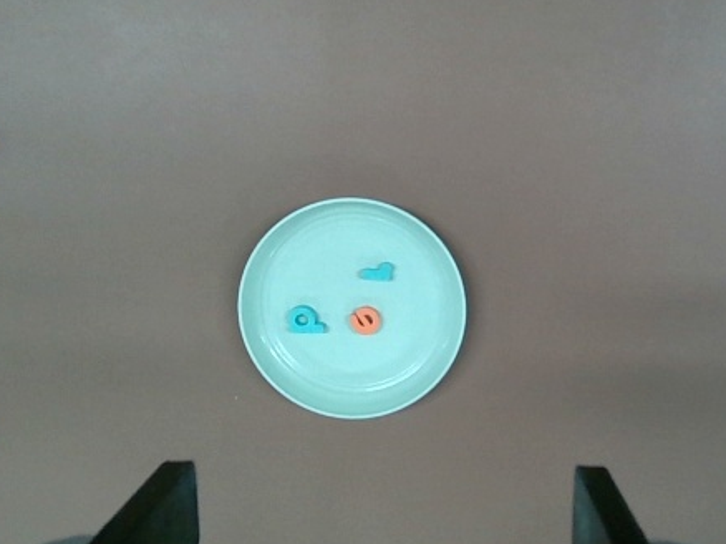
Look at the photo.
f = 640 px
Let's figure out how wide the blue plate is. Answer in a sentence.

I'd say 20.0 centimetres.

